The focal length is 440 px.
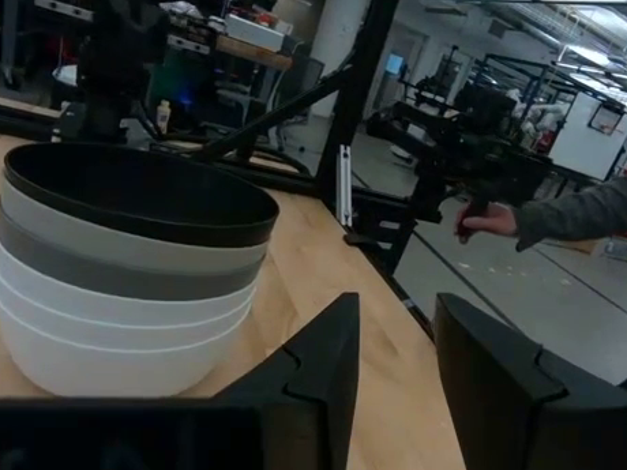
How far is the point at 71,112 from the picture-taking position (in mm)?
731

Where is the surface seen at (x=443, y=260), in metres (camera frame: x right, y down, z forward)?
(1.039, 0.206, 3.419)

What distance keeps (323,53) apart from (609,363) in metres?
4.30

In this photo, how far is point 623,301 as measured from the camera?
372.2cm

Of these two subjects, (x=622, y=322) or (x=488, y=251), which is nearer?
(x=622, y=322)

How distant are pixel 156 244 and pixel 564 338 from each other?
312.1cm

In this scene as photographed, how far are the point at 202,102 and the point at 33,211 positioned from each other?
2947 millimetres

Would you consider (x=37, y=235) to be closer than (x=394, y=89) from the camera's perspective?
Yes

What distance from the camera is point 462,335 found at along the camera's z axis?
3.18 inches

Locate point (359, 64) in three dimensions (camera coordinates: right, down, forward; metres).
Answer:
(0.078, -0.286, 0.740)

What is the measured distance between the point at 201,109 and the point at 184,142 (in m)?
2.29

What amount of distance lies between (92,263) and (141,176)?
142mm

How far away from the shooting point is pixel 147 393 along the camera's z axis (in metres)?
0.28

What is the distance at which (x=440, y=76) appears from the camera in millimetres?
5028

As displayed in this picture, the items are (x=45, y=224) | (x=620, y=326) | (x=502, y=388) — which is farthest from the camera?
(x=620, y=326)

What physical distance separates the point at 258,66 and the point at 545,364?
294.7 centimetres

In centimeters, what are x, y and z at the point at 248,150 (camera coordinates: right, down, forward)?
(-11.8, -15.8, 85.1)

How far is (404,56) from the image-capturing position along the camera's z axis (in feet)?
16.64

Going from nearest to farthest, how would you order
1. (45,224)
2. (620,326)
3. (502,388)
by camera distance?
(502,388), (45,224), (620,326)

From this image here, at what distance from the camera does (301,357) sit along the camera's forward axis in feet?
0.23

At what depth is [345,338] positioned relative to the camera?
0.08m

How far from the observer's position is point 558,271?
13.382 ft

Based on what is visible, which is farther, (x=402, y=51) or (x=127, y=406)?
(x=402, y=51)
